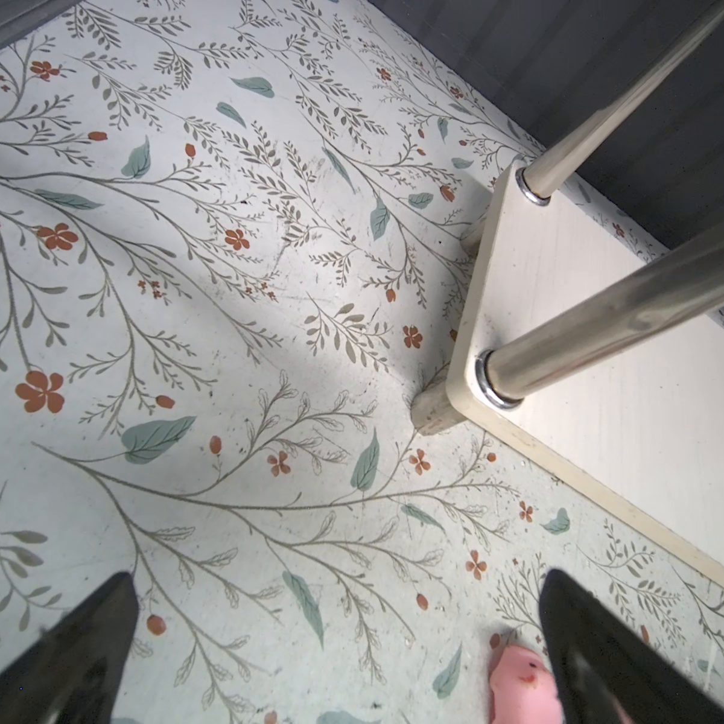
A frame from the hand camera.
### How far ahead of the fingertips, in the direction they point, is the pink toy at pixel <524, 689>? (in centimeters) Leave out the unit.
4.6

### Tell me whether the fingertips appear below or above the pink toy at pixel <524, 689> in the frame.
above

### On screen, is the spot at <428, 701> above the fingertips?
no

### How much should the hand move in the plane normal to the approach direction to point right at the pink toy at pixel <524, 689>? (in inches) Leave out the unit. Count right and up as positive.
(3.6, -5.1)

